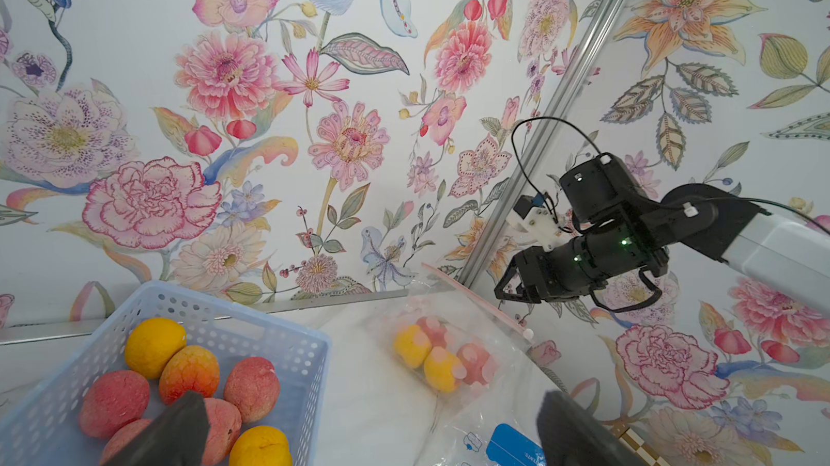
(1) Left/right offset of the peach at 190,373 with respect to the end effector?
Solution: left by 20.6 cm
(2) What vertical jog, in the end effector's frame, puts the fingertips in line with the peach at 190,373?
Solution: down by 23.7 cm
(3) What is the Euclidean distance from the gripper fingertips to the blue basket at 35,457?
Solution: 40.5 cm
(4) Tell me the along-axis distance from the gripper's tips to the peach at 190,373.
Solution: 21.2 cm
